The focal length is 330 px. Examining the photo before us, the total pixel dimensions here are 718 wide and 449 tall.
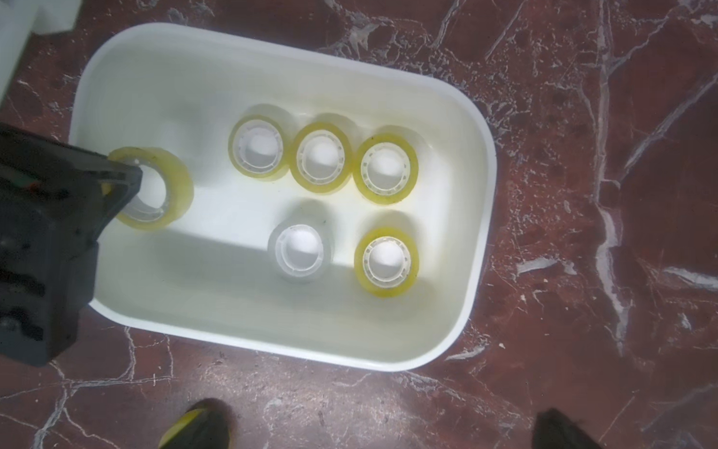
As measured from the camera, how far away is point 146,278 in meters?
0.235

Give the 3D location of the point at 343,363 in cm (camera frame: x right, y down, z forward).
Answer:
(-0.9, 7.8, 19.3)

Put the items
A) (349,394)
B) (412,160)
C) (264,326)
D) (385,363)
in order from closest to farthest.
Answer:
(385,363) < (264,326) < (412,160) < (349,394)

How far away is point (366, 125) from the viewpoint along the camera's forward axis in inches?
9.96

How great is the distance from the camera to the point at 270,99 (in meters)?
0.252

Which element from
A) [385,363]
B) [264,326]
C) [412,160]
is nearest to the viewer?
[385,363]

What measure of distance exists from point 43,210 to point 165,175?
0.094 metres

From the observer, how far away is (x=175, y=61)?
220 mm

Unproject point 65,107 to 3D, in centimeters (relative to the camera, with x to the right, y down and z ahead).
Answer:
(-22.2, -8.2, 26.6)

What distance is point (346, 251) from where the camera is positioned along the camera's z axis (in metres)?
0.257

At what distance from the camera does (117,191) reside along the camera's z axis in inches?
7.73

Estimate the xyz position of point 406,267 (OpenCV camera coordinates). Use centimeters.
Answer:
(3.7, 3.1, 24.6)

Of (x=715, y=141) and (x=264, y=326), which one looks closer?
(x=264, y=326)

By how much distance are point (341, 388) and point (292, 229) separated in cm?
12.5

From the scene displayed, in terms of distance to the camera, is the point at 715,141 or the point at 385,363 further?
the point at 715,141

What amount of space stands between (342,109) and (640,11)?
246mm

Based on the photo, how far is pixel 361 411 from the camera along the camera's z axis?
0.259 meters

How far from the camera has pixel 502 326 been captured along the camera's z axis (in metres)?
0.256

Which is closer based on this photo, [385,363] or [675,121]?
[385,363]

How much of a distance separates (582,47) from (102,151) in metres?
0.347

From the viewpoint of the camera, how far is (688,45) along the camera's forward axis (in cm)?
24.9

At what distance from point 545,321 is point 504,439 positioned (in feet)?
0.320
